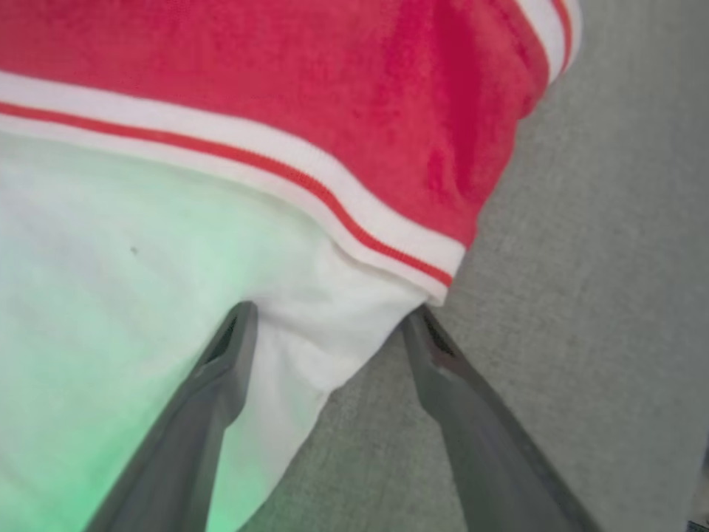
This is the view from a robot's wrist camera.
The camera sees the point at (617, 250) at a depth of 121 mm.
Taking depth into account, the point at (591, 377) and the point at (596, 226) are 47 mm apart.
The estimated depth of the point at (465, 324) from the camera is 110 mm.
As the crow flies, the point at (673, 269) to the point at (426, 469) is 104 mm.
